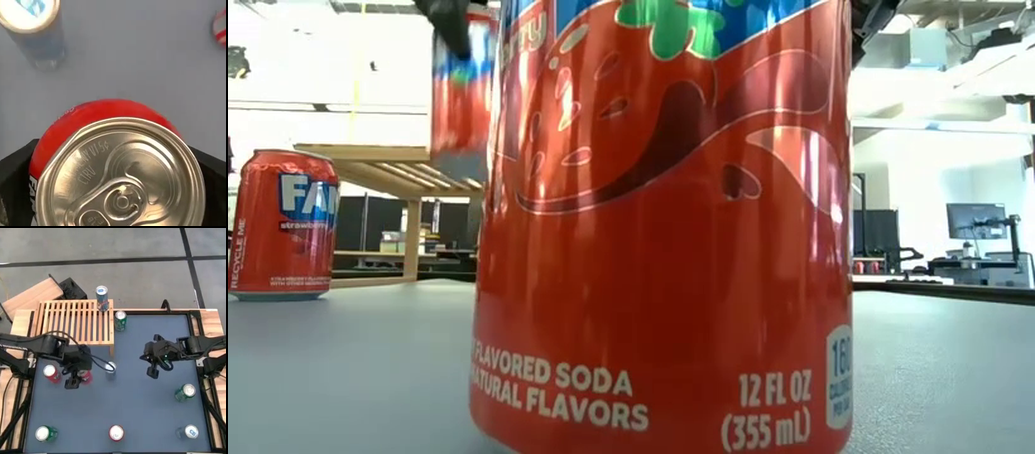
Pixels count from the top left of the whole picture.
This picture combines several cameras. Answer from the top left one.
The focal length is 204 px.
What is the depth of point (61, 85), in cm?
29.1
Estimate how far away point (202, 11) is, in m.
0.313
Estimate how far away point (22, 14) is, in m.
0.153
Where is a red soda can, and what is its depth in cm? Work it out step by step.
Position in the image: (120, 176)
Opposite edges: (31, 162), (197, 162)
Apparent size = 197 - 31 = 166 px
Actual size: about 6.1 cm
Distance from the camera = focal length * actual size / apparent size = 204 * 6.1 / 166 = 7.5 cm
